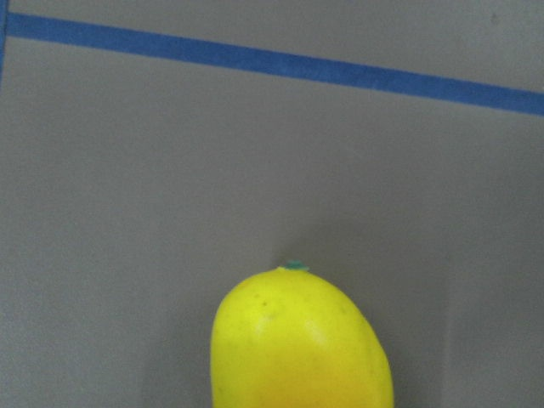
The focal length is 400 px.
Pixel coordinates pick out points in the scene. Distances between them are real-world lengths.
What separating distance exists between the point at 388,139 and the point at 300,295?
3.14 inches

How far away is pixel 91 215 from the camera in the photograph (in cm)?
16.7

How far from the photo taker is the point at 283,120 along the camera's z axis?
16.6cm

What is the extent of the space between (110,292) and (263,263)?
6.6 cm

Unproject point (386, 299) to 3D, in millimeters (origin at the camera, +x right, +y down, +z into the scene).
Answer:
(49, 41, 172)

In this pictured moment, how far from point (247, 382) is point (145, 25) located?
0.467 ft

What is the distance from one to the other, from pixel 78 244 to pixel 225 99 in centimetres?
8.7

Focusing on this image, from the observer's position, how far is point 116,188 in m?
0.166

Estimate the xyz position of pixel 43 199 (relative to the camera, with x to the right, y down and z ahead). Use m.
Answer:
(-0.096, -0.003, 0.166)

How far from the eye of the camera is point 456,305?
173mm

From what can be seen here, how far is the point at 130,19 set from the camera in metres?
0.162

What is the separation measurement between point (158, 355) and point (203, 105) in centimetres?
10.9

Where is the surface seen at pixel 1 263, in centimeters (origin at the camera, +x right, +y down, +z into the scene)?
(-11.5, 2.4, 16.7)

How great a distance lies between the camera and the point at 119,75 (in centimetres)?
16.3

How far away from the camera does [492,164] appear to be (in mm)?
169

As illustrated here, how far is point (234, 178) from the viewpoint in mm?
167

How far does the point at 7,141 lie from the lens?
16.4 cm

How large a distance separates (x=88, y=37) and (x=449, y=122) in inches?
6.08
